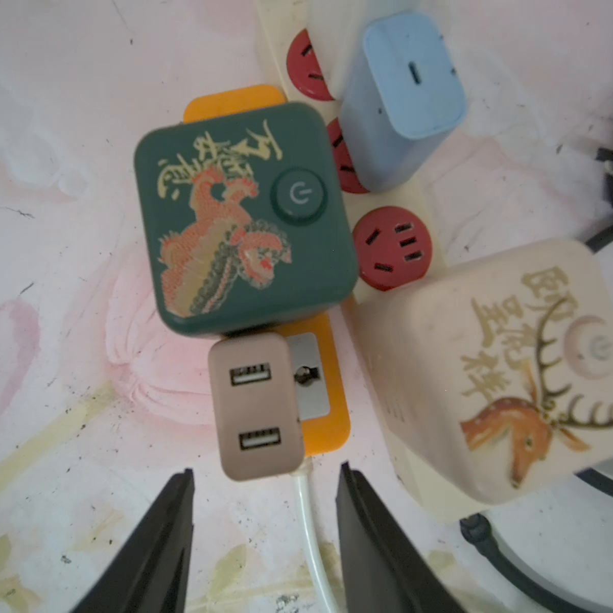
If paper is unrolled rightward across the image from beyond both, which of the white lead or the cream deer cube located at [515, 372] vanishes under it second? the cream deer cube
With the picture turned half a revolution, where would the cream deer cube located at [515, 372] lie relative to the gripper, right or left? left
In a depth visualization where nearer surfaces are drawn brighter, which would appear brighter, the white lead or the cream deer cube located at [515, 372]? the cream deer cube
